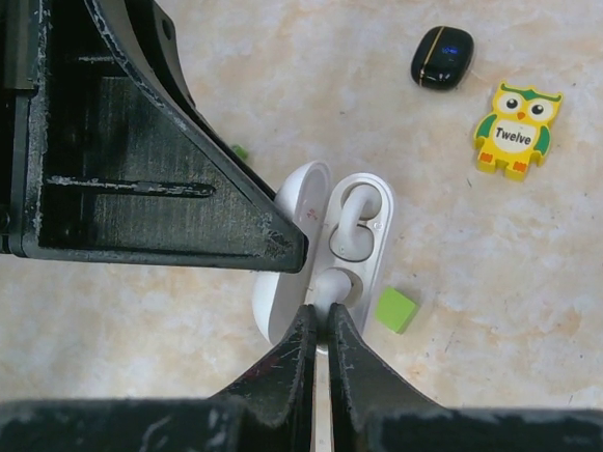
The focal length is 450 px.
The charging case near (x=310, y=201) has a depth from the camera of 15.1 cm.
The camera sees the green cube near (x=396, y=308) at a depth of 32.2 cm.
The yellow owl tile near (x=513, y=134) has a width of 5.2 cm.
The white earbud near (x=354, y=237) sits 15.4 cm from the camera.
